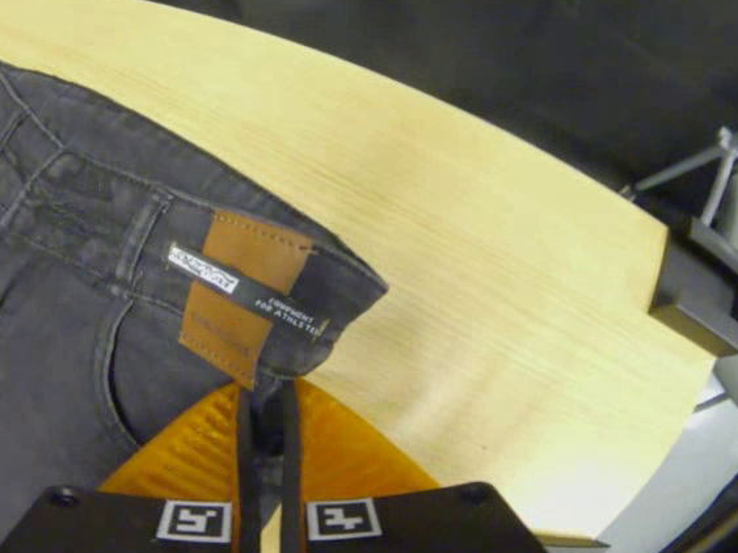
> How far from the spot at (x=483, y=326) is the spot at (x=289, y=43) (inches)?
8.2 in
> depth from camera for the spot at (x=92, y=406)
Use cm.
13.3 cm
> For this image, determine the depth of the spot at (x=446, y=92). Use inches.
32.3 in
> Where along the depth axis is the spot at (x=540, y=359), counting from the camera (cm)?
18.9 cm
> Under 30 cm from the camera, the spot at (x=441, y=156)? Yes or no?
yes
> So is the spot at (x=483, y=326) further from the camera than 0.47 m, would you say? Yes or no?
no
